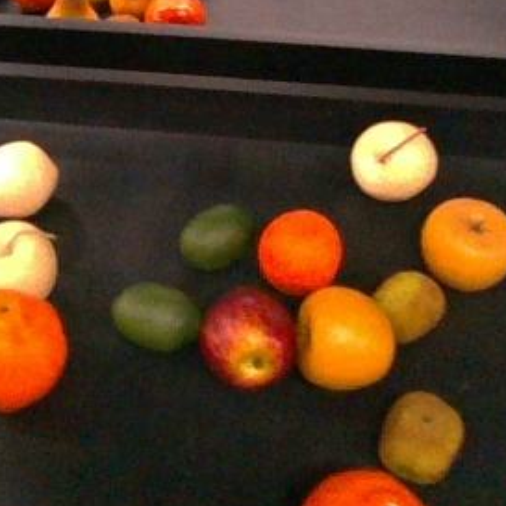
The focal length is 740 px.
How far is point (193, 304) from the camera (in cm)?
67.0
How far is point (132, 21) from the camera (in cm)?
104.0
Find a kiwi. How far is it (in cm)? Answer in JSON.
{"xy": [423, 436], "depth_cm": 56.3}
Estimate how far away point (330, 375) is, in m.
0.61
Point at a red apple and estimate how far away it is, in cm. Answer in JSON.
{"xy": [247, 336], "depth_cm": 61.0}
